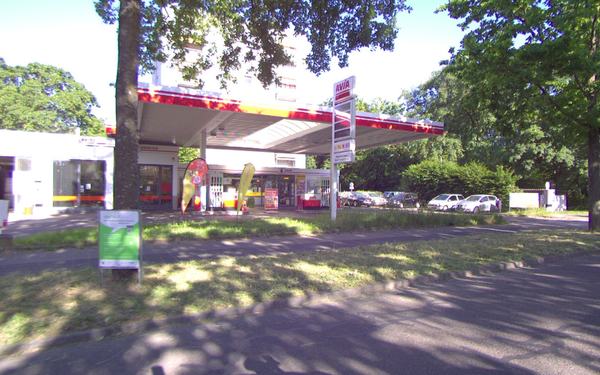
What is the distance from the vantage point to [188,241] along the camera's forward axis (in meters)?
10.7

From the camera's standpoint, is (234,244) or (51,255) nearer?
(51,255)

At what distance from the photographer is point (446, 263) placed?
313 inches

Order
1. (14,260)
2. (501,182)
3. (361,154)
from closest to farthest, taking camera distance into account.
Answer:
(14,260), (501,182), (361,154)

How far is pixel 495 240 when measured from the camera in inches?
448

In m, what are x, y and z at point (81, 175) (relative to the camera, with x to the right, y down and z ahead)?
(-15.94, -0.87, 25.25)

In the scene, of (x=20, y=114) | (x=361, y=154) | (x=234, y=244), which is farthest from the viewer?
(x=361, y=154)

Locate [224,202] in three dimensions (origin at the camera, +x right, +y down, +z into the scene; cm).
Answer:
(-450, 83, 2077)

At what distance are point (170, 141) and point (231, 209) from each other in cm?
868

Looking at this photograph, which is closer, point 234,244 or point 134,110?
point 134,110

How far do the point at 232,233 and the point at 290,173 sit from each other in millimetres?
18278

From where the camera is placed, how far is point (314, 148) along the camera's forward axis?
97.1ft

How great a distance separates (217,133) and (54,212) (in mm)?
10096

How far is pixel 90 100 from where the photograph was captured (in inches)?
1685

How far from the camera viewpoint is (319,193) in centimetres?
2374

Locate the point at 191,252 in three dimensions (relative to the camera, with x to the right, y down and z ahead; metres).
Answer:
(-2.72, 1.57, 8.70)

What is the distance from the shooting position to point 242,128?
20.6 meters

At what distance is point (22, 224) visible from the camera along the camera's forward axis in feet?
44.8

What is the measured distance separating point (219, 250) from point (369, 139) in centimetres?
1764

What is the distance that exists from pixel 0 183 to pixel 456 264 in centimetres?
3047

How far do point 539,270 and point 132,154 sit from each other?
8.61 meters

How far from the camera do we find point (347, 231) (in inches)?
531

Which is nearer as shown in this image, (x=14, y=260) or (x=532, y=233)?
(x=14, y=260)
